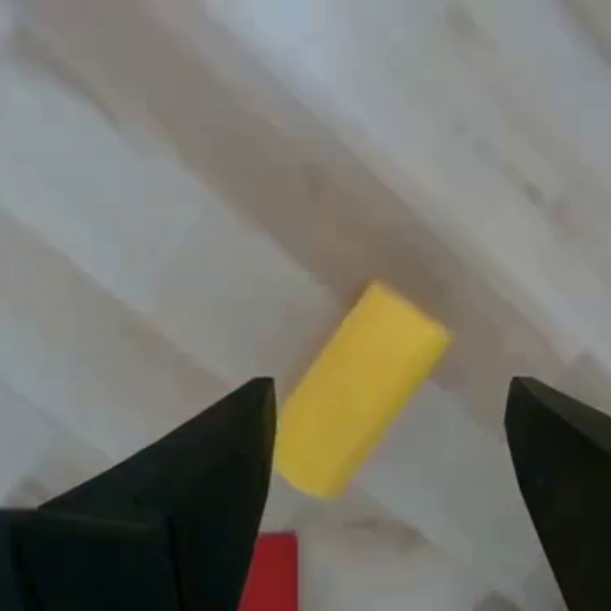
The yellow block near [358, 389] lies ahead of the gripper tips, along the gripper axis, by four centimetres.
